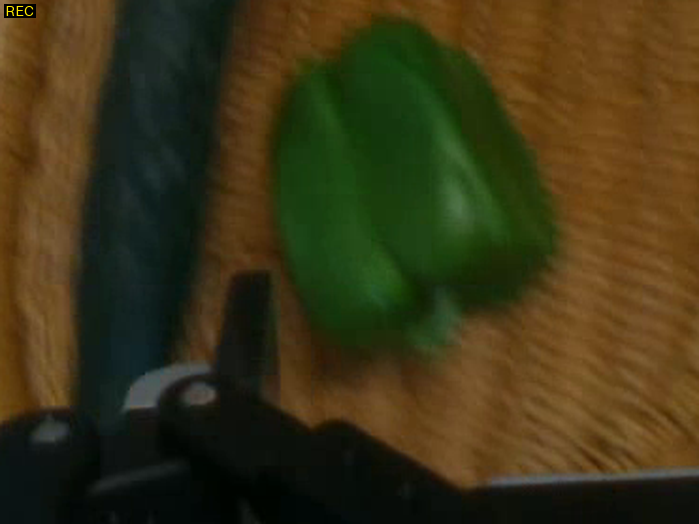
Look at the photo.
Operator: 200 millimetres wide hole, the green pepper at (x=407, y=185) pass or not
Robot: yep
